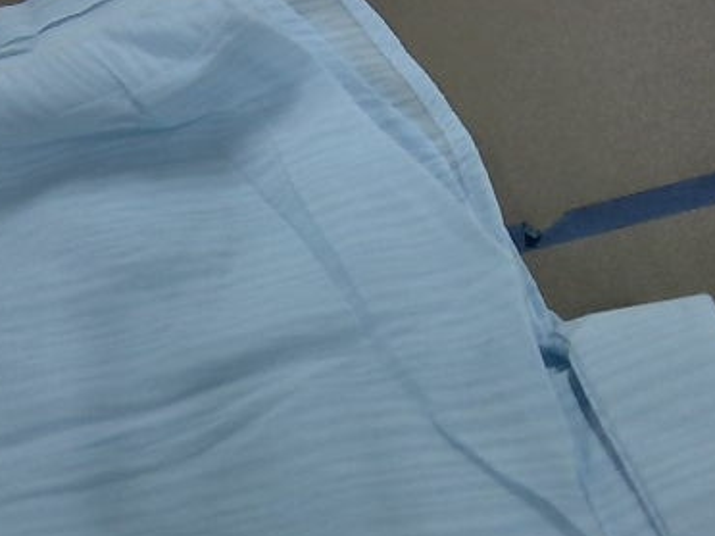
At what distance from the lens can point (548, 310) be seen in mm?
243

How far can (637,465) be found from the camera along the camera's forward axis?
0.710ft

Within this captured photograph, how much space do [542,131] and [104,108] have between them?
14.7 centimetres

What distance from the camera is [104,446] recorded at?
0.256 metres

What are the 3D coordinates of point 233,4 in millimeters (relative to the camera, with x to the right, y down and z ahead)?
(-45, -96, 328)

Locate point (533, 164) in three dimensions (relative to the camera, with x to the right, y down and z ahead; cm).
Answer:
(5.3, -3.1, 26.7)

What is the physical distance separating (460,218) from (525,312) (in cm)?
3.4

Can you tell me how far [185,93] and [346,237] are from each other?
8.4 centimetres

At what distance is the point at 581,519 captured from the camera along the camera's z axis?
0.700 feet

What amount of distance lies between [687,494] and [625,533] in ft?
0.058

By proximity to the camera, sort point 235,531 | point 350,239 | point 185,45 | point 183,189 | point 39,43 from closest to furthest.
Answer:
1. point 235,531
2. point 350,239
3. point 183,189
4. point 185,45
5. point 39,43

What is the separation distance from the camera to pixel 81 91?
30.3cm

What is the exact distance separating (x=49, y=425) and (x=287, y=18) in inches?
6.31

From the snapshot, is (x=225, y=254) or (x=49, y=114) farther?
(x=49, y=114)

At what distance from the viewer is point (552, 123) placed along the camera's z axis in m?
0.273

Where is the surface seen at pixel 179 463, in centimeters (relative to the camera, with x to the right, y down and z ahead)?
(-4.9, 5.4, 24.7)

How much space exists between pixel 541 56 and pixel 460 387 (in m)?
0.117

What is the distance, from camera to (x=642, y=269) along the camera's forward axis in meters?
0.243

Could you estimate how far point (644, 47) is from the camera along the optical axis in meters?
0.278

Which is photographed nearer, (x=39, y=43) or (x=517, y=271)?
(x=517, y=271)

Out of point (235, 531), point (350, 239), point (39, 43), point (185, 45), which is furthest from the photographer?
point (39, 43)

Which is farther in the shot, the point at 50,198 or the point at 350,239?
the point at 50,198

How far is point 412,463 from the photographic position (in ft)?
0.752
